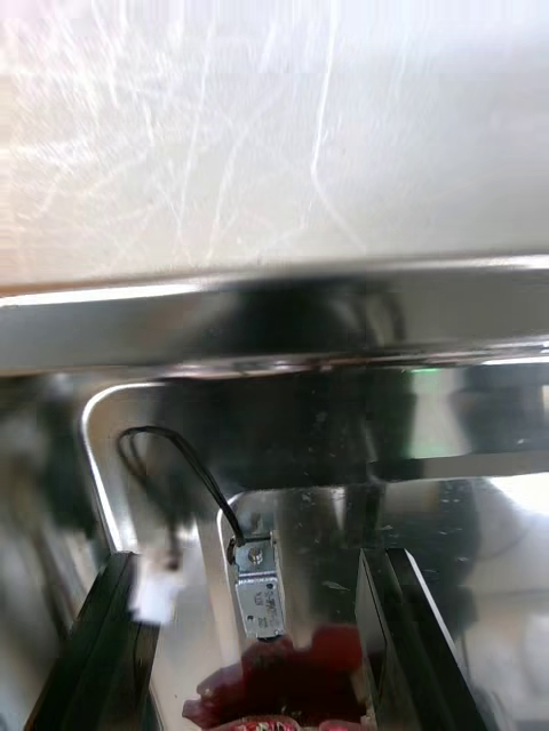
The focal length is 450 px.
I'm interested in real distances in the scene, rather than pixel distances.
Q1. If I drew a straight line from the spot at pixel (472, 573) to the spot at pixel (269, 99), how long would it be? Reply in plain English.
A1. Just about 12.2 cm.

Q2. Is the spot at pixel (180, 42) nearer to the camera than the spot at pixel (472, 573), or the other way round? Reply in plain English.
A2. The nearer one is the spot at pixel (180, 42).

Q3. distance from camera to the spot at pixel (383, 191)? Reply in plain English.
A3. 8.1 cm, roughly.

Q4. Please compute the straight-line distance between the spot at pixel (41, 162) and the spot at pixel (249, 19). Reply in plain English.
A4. About 4.4 cm apart.

